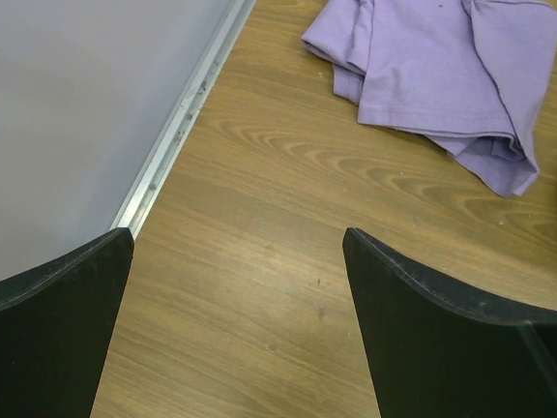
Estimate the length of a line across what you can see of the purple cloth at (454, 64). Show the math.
Real size ≈ 21.0 cm
Edges: (330, 0), (540, 108)
Size in the image = √((540 - 330)² + (108 - 0)²) = 236 px
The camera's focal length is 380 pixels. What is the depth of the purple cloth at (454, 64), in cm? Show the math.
Distance = focal length × real size / size in the image = 380 × 21.0 / 236 = 33.8 cm
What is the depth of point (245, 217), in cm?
33.6
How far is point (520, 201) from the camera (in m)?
0.321
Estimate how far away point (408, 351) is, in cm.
9.1
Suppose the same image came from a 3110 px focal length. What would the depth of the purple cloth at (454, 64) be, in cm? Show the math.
Distance = focal length × real size / size in the image = 3110 × 21.0 / 236 = 276.7 cm
